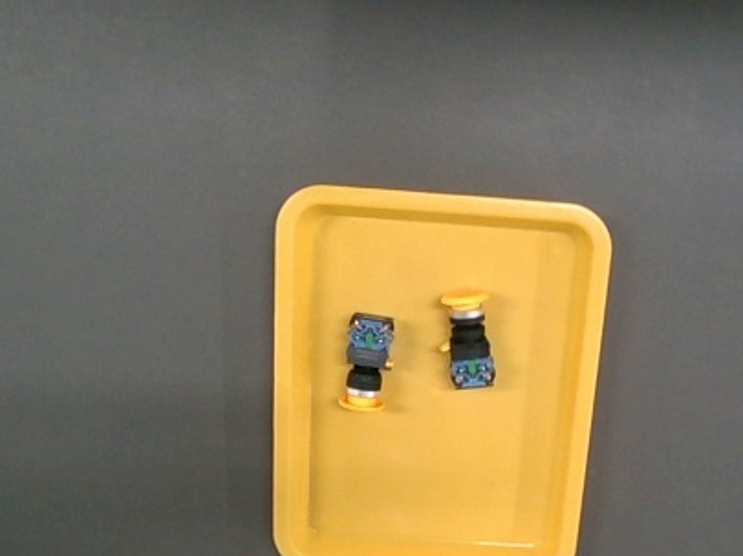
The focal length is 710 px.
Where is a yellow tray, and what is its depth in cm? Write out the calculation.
Pixel: (456, 485)
Endpoints: (275, 376), (594, 396)
Size in pixels = √((594 − 275)² + (396 − 376)²) = 320 px
Actual size ≈ 26.6 cm
Depth = focal length × actual size ÷ size in pixels = 710 × 26.6 ÷ 320 = 59.0 cm
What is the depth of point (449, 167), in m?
0.575
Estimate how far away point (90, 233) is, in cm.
58.7
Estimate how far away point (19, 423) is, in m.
0.625
